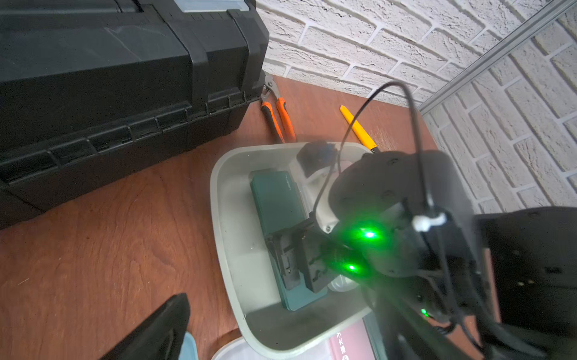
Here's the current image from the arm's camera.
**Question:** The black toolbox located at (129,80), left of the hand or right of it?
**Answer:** From what I can see, left.

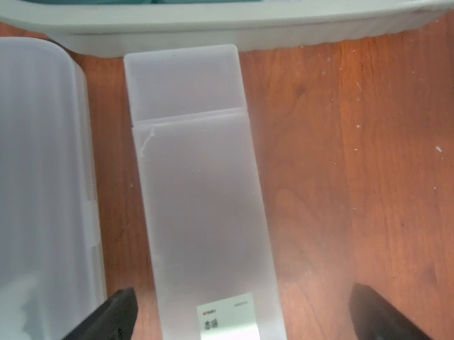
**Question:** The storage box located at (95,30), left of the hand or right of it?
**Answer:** From what I can see, left.

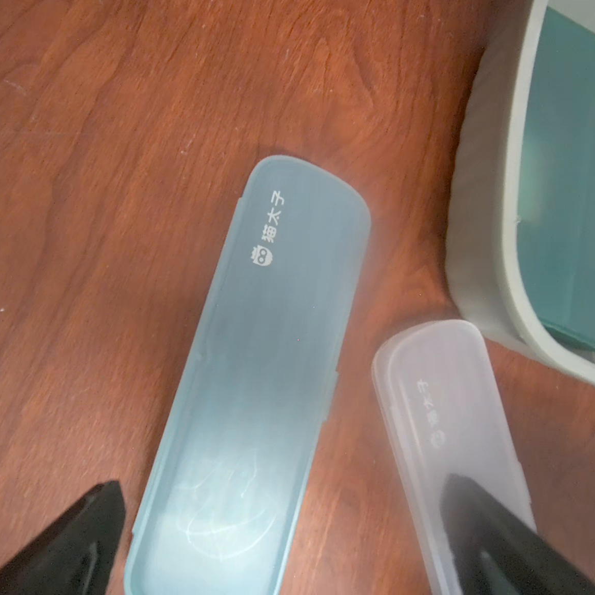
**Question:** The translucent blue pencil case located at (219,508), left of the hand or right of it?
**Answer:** From what I can see, left.

